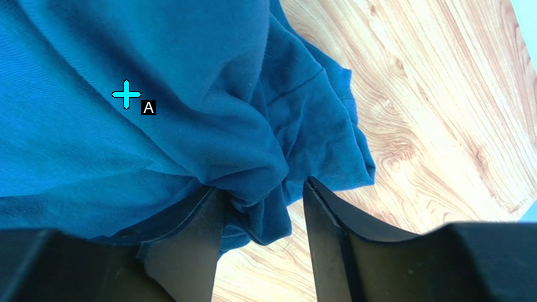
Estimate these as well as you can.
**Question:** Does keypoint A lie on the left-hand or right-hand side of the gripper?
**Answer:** Left

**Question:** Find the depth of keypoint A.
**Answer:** 89 millimeters

